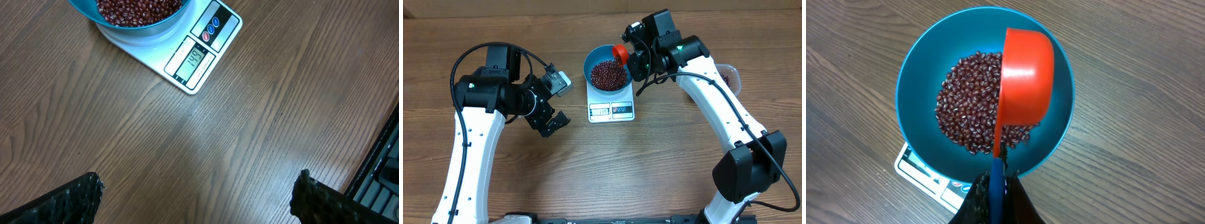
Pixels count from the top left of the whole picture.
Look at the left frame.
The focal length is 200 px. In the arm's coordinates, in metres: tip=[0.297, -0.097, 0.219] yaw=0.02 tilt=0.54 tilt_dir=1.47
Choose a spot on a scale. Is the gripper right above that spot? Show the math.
Scale: at (196, 56)
Spot straight below the gripper: (189, 144)
Error right in the image ≈ 0.009 m
Error up in the image ≈ 0.138 m
Image right, in the arm's axes = (cos(yaw), sin(yaw)) = (cos(0.02), sin(0.02)) = (1.000, 0.020)
Image up, in the arm's axes = (-sin(yaw), cos(yaw)) = (-0.020, 1.000)
Move = error right × image right + error up × image up = 0.009 × (1.000, 0.020) + 0.138 × (-0.020, 1.000) = (0.006, 0.138) m
Target = tip + move = (0.297, -0.097) + (0.006, 0.138) = (0.303, 0.041) m
Length of the move = √(0.006² + 0.138²) = 0.138 m
Lined up (within 0.02 m)? 0.138 ≥ 0.02, so no
